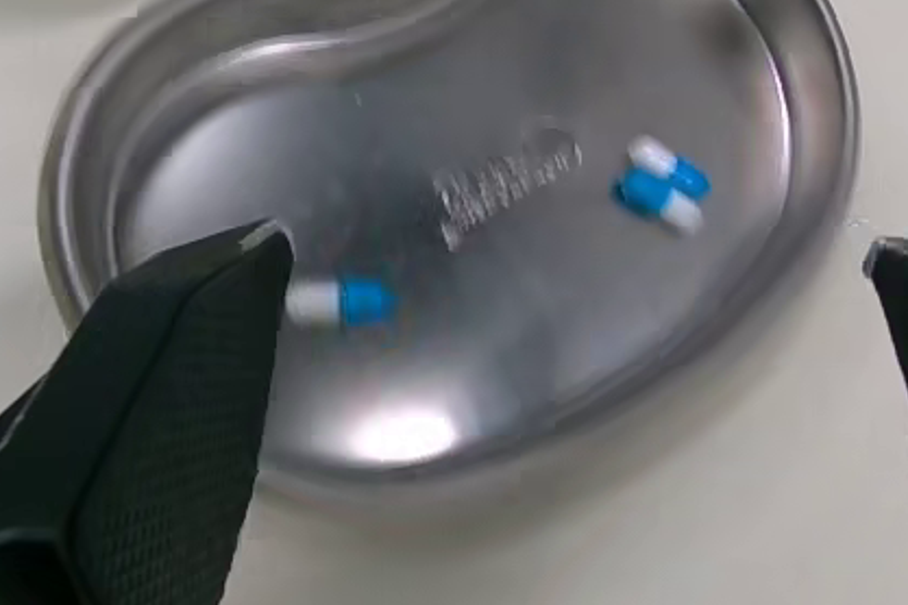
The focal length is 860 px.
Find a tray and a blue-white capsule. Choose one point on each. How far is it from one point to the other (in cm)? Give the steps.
Tray: at (425, 99), depth ≈ 19.5 cm
Blue-white capsule: at (647, 153), depth ≈ 20.1 cm
Difference across the image ≈ 5.3 cm
Depth difference = 20.1 - 19.5 = 0.6 cm
Total distance = √(difference across the image² + depth difference²) = √(5.3² + 0.6²) = 5.3 cm
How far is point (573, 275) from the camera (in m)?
0.192
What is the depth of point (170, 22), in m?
0.161
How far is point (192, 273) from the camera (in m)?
0.077
